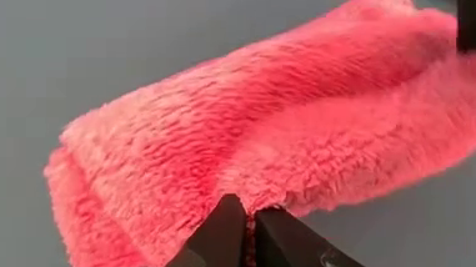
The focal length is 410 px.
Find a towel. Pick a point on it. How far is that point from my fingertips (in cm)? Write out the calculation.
Where the fingertips would meet: at (247, 217), depth ~ 11.0 cm
Towel: at (246, 195), depth ~ 10.1 cm
Ahead = object depth - fingertip depth = 10.1 - 11.0 = -0.9 cm
Right of the fingertips ~ -0.1 cm
Down from the fingertips ~ -0.7 cm
Total distance = sqrt(ahead**2 + right**2 + down**2) = sqrt((-0.9)**2 + (-0.1)**2 + (-0.7)**2) = 1.1 cm
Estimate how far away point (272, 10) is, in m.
0.18
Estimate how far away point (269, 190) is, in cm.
10.1
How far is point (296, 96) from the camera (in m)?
0.12
